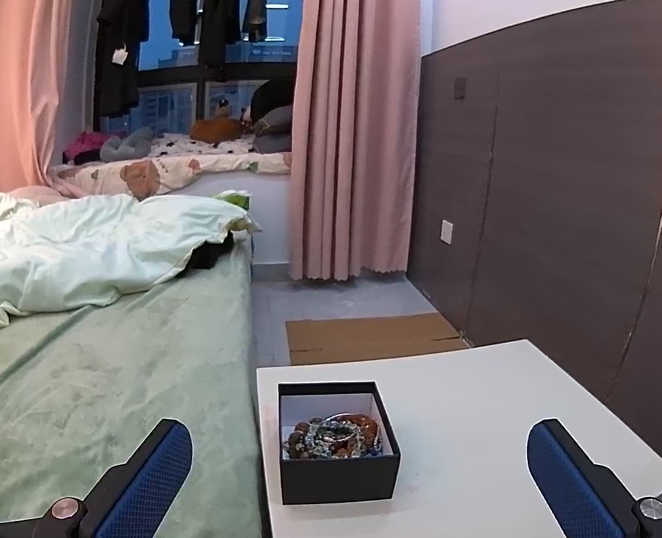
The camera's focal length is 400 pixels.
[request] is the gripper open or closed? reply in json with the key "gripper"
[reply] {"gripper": "open"}
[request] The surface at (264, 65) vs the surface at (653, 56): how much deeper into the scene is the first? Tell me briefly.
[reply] 1.98 m behind.
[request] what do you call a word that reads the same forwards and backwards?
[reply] it's called a palindrome.
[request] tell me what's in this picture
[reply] it shows a bedroom seen from between two gripper fingers, with a bed, a window seat behind pink curtains, and a white table holding a small box of bracelets.
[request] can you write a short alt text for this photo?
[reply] A bedroom with a green bed, pink curtains and an open black box of beaded jewelry on a white table.
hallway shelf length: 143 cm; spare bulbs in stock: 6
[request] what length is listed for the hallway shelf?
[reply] the hallway shelf is listed as 143 cm long.
